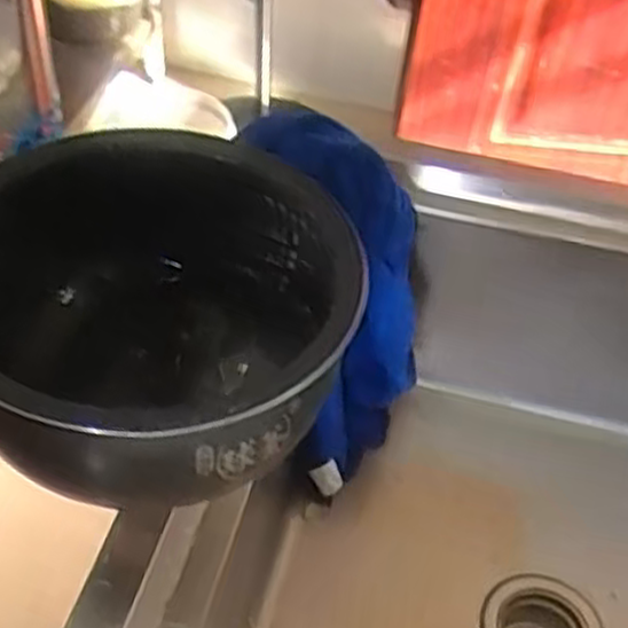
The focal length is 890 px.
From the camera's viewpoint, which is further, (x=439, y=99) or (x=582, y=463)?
(x=439, y=99)

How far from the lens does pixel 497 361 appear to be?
994 millimetres

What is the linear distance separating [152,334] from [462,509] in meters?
0.473

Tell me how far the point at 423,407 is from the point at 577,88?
1.054 meters

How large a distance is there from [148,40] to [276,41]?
0.392 metres

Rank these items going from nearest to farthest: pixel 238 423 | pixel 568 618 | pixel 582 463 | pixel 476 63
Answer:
pixel 238 423, pixel 568 618, pixel 582 463, pixel 476 63

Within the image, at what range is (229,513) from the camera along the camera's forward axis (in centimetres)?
58.1

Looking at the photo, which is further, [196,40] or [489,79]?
[196,40]

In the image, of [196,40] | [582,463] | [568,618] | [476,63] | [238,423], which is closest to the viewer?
[238,423]

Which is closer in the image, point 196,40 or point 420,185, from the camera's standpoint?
point 420,185

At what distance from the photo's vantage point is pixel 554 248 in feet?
2.813

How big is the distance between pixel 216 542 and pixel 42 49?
1480 mm

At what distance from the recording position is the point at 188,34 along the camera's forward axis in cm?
218.7

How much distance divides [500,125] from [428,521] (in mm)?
1204

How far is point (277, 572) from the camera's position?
2.840 ft

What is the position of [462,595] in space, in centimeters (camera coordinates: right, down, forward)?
(14.8, 28.1, 88.9)

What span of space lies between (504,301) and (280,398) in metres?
0.556

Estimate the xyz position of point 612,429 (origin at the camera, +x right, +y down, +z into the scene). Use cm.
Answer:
(32.9, 12.8, 100.3)

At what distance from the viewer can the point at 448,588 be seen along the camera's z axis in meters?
0.896

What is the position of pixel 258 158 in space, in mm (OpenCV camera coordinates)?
(-34, -94, 543)

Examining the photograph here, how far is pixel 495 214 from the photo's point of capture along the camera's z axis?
87.3 centimetres

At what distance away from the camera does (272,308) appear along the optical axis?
0.583 m

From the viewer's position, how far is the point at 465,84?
1844mm
